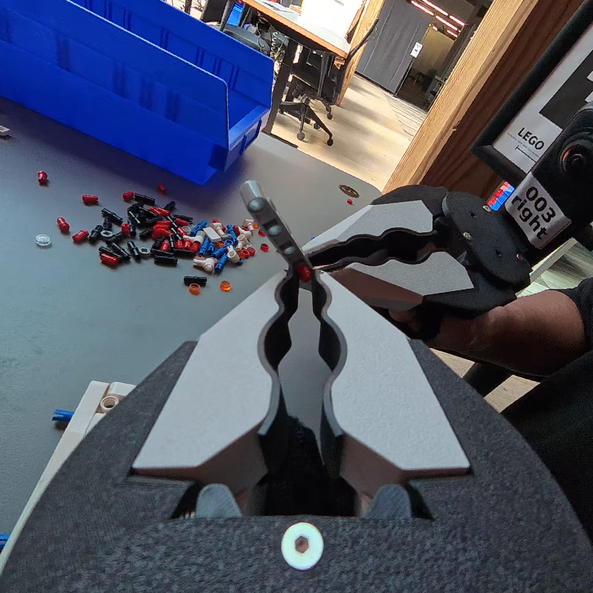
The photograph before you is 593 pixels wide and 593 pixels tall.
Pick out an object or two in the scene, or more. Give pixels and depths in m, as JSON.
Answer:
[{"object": "small red pin", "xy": [303, 271], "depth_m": 0.137}, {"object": "long blue bin", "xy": [79, 52], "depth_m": 0.295}]

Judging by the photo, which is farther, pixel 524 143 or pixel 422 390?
pixel 524 143

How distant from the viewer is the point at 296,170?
0.497 meters

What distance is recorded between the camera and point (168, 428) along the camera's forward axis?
7.1 centimetres

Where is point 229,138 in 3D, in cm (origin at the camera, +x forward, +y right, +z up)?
(34.4, -6.6, 15.5)

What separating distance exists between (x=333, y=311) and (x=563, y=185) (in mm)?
166

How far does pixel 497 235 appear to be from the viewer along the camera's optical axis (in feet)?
0.700

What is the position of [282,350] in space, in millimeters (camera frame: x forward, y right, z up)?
(108, -4, -18)

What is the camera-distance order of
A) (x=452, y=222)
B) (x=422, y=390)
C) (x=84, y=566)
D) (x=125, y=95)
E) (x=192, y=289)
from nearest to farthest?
1. (x=84, y=566)
2. (x=422, y=390)
3. (x=452, y=222)
4. (x=192, y=289)
5. (x=125, y=95)

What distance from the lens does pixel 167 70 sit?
11.41 inches

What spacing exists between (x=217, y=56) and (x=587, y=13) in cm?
47.9

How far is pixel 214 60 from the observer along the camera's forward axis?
453 mm

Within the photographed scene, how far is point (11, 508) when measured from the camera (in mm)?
130

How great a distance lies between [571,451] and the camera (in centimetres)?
25.3

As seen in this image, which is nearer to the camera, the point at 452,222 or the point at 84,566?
the point at 84,566

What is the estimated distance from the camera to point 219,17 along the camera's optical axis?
2.757 metres

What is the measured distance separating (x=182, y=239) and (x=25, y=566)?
250 mm

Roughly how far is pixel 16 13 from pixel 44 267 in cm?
22.5
